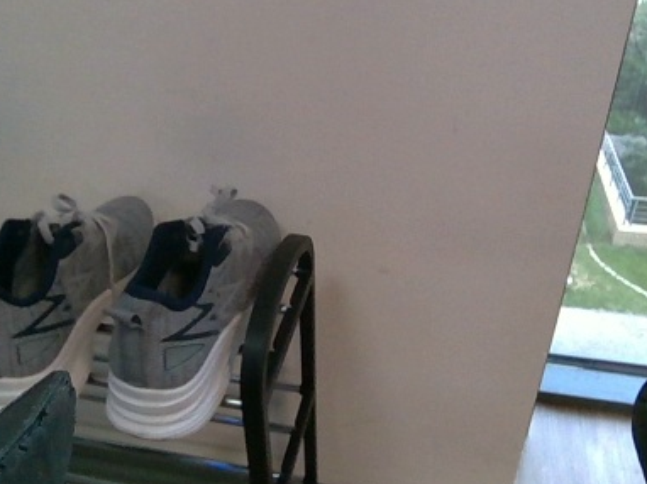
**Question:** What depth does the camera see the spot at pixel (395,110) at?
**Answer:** 23.1in

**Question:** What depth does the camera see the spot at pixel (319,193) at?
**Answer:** 25.0in

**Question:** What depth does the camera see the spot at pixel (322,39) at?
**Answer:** 22.2in

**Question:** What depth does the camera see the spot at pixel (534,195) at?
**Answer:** 24.0in

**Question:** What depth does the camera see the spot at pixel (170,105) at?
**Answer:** 24.1in

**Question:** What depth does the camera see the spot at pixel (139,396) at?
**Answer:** 19.2in

